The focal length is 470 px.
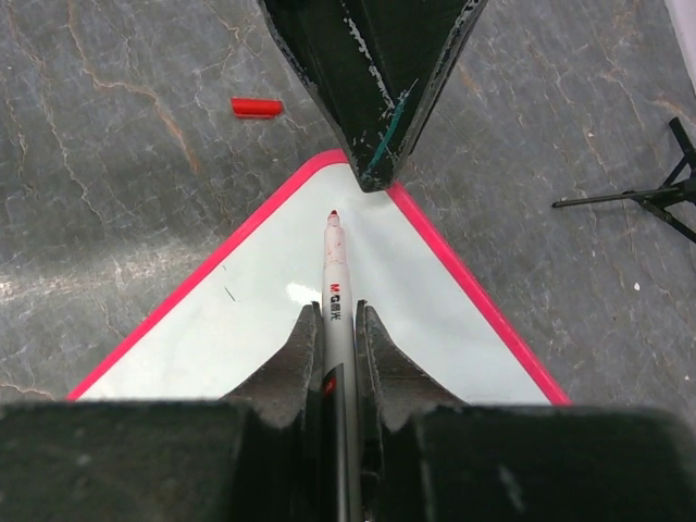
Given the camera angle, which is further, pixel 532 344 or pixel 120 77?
pixel 532 344

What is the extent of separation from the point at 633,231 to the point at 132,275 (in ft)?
1.511

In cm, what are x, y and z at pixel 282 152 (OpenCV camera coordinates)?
(-5.6, -9.2, 39.9)

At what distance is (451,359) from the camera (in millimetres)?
203

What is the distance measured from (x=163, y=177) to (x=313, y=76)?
259mm

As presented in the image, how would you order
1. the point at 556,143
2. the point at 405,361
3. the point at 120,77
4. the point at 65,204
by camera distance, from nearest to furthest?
the point at 405,361 → the point at 65,204 → the point at 120,77 → the point at 556,143

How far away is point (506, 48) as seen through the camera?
46.8 centimetres

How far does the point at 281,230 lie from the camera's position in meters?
0.216

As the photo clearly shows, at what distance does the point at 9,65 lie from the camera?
364 mm

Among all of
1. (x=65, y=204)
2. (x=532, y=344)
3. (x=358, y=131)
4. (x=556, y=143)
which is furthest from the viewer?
(x=556, y=143)

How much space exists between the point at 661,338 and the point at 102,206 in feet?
1.677

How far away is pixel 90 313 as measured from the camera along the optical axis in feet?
1.134

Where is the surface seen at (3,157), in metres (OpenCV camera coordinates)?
(-0.259, -0.078, 0.351)

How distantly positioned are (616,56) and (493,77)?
15.4 cm

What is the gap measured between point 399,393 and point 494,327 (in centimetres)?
12.4

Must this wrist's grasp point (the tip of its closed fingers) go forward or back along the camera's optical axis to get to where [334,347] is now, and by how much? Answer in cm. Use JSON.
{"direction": "back", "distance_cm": 4.5}

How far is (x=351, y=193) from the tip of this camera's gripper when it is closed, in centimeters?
6.7

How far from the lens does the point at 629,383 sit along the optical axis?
1.415 feet

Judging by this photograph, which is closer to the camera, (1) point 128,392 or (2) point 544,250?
(1) point 128,392

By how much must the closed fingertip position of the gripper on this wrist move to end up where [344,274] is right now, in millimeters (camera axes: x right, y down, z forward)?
(0, -13, 9)

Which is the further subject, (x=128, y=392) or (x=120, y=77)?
(x=120, y=77)

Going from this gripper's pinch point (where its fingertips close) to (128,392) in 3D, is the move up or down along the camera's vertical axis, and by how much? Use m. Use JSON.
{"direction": "down", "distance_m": 0.061}

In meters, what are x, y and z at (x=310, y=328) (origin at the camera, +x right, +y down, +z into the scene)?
(-0.009, 0.017, 0.116)

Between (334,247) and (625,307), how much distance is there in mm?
389

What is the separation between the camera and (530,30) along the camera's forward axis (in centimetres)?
47.9

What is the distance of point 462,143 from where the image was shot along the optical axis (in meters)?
0.438

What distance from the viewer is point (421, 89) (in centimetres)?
14.7
